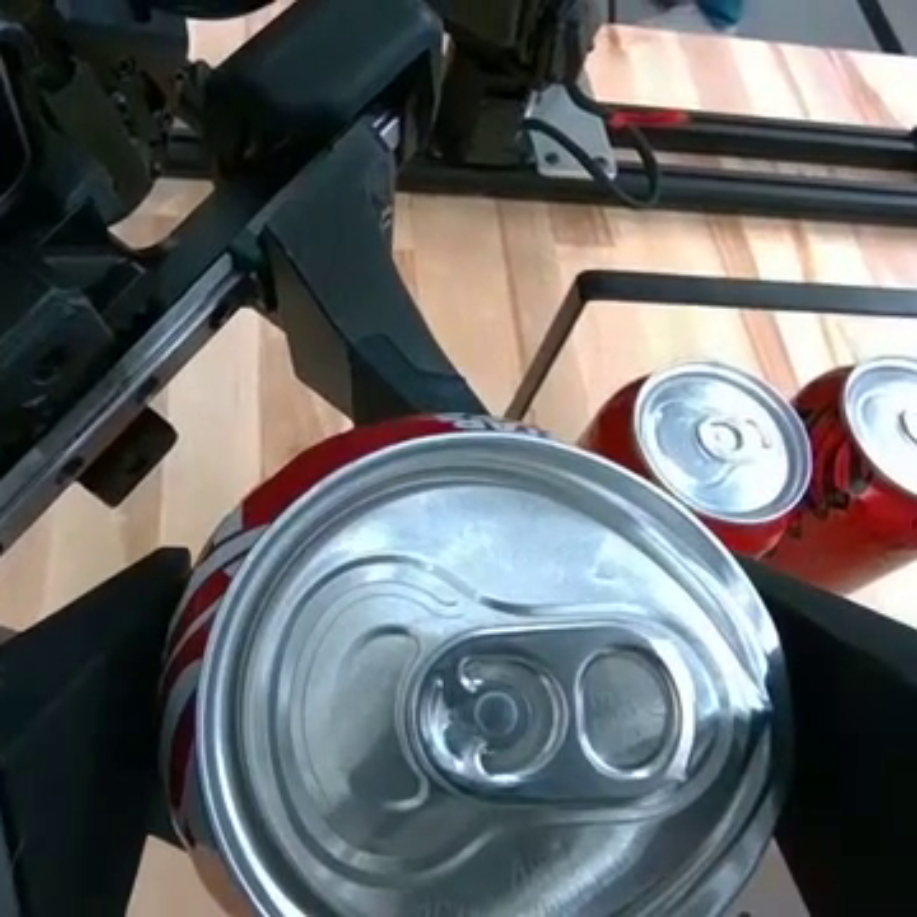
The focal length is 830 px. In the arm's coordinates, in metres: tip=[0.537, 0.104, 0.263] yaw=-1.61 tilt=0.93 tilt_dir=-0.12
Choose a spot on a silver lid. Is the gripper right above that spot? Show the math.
Silver lid: at (497, 701)
Where the gripper would land: (463, 596)
Gap right in the image ≈ -0.001 m
Gap up in the image ≈ -0.019 m
Image right, in the arm's axes = (cos(yaw), sin(yaw)) = (cos(-1.61), sin(-1.61)) = (-0.039, -0.999)
Image up, in the arm's axes = (-sin(yaw), cos(yaw)) = (0.999, -0.039)
Move = gap right * image right + gap up * image up = -0.001 * (-0.039, -0.999) + (-0.019) * (0.999, -0.039) = (-0.019, 0.002) m
Goal = tip + move = (0.537, 0.104) + (-0.019, 0.002) = (0.518, 0.106) m
Length of the move = sqrt((-0.019)^2 + 0.002^2) = 0.019 m
Lined up (within 0.02 m)? 0.019 < 0.02, so yes
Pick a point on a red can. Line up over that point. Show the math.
Red can: at (910, 447)
Where the gripper would land: (463, 596)
Gap right in the image ≈ 0.158 m
Gap up in the image ≈ 0.091 m
Image right, in the arm's axes = (cos(yaw), sin(yaw)) = (cos(-1.61), sin(-1.61)) = (-0.039, -0.999)
Image up, in the arm's axes = (-sin(yaw), cos(yaw)) = (0.999, -0.039)
Move = gap right * image right + gap up * image up = 0.158 * (-0.039, -0.999) + 0.091 * (0.999, -0.039) = (0.085, -0.161) m
Goal = tip + move = (0.537, 0.104) + (0.085, -0.161) = (0.622, -0.057) m
Length of the move = sqrt(0.085^2 + (-0.161)^2) = 0.182 m
Lined up before moving (within 0.02 m)? 0.182 >= 0.02, so no
